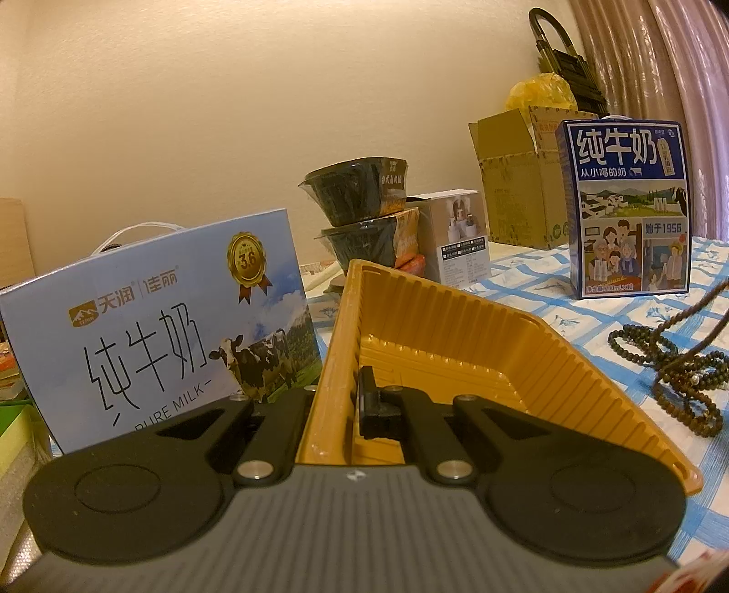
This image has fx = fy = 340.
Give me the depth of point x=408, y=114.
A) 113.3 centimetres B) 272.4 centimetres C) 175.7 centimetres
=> A
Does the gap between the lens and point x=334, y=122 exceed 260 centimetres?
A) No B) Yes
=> A
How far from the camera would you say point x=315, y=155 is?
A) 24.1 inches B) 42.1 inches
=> B
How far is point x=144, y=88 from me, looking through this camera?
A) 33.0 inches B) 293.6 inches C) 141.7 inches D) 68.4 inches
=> A
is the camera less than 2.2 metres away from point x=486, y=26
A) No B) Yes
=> B
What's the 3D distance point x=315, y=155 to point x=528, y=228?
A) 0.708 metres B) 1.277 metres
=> A
